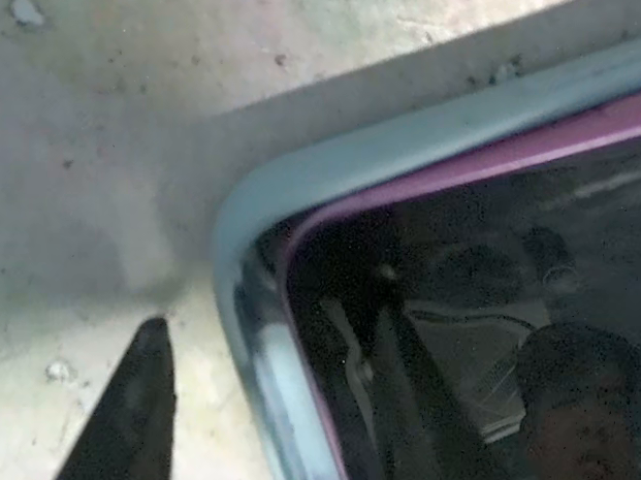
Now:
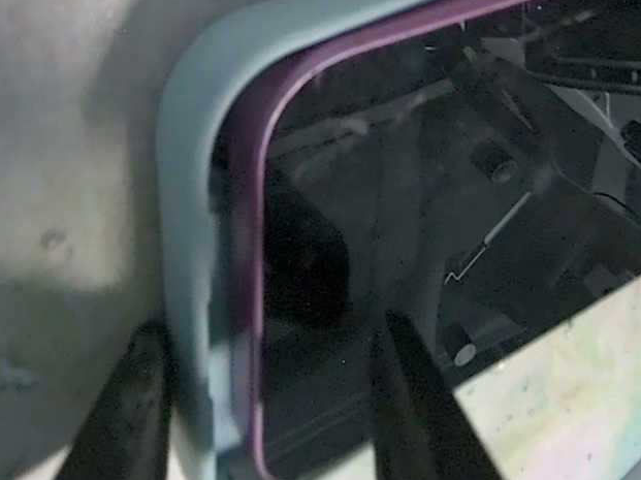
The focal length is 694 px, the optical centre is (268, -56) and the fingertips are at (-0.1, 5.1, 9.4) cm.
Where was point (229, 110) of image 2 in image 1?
[245, 262]
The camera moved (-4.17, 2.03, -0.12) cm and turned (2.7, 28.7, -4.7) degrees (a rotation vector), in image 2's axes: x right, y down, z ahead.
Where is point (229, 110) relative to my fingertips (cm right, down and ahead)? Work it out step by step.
Match in image 1: (245, 262)
Lens distortion: small
Corrected for the turn = (245, 262) rotated by (-2.7, -28.7, 4.7) degrees = (-184, 344)
Parallax in x = -184 − 229 = -413 px
Pixels from centre = -184 − 268 = -452 px
Depth = (focal length × move right − pixels from centre × move ahead) / parallax = (694 × (-4.17) − (-452) × (-0.12)) / (-413) = (-2893.98 − 54.24) / (-413) = -2948.22 / (-413) = 7.1 cm
Right of the camera = (x − centre x) × depth / focal length = (229 − 268) × 7.1 / 694 = -0.4 cm
Down from the camera = (y − centre y) × depth / focal length = (110 − (-56)) × 7.1 / 694 = 1.7 cm
Offset = (right, down, depth) − fingertips = (-0.4, 1.7, 7.1) − (-0.1, 5.1, 9.4) = (-0.3, -3.4, -2.3) cm
Between the fingers? no
